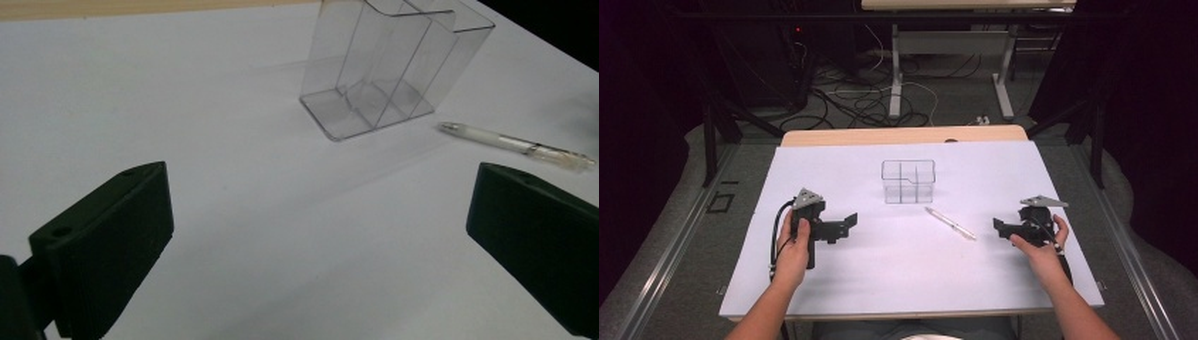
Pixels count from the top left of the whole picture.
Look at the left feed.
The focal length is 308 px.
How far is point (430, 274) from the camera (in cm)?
18.7
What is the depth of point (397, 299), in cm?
17.3
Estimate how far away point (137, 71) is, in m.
0.253
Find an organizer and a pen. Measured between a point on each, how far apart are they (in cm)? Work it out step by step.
Organizer: pixel (392, 64), depth ~ 20.0 cm
Pen: pixel (514, 142), depth ~ 27.6 cm
Difference in the image plane ~ 14.2 cm
Depth difference = 27.6 - 20.0 = 7.6 cm
Straight-line distance = sqrt(difference in the image plane**2 + depth difference**2) = sqrt(14.2**2 + 7.6**2) = 16.1 cm
